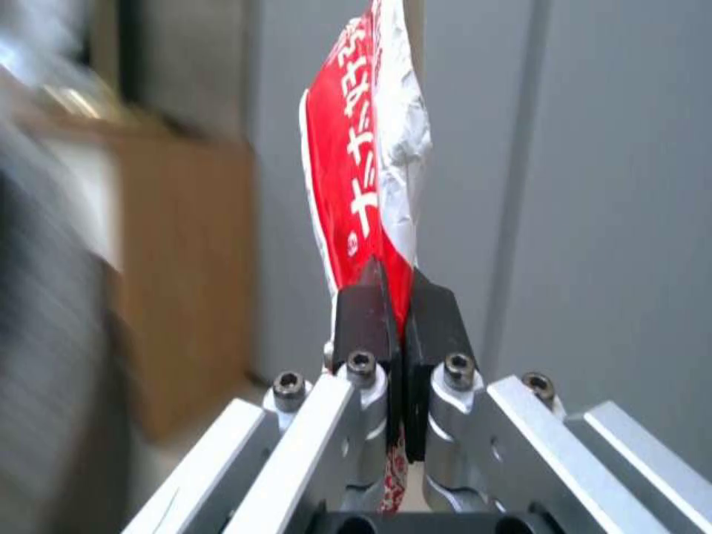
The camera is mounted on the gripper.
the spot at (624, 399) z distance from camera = 52.8 centimetres
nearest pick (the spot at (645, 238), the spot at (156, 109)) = the spot at (645, 238)
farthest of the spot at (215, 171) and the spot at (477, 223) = the spot at (215, 171)
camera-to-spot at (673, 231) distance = 47.1 centimetres
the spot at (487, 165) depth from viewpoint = 56.5 centimetres
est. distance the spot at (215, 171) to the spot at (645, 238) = 69.5 centimetres
